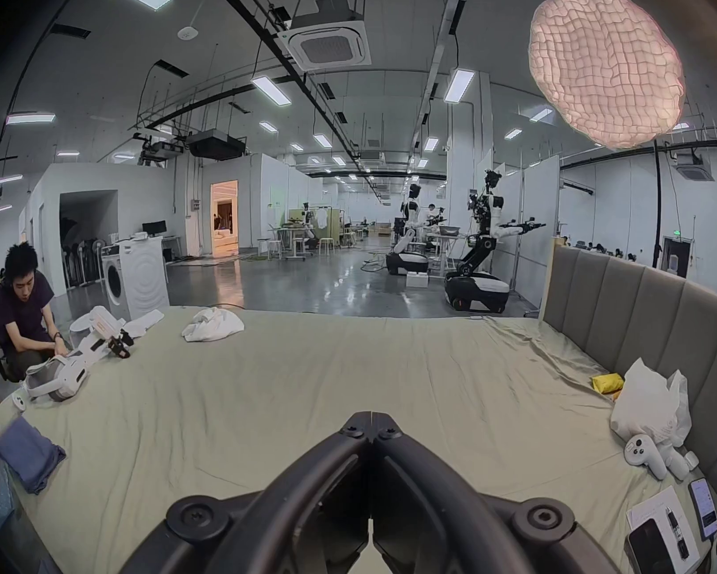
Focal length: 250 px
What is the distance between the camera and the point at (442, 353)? Roughly 715 mm
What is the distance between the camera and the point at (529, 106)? Roughly 4513 mm
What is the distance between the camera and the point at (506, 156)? Roughly 5787 mm
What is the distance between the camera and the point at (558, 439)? Roughly 329 mm
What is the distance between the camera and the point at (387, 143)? Roughly 6922 mm
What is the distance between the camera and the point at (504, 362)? Roughly 636 mm
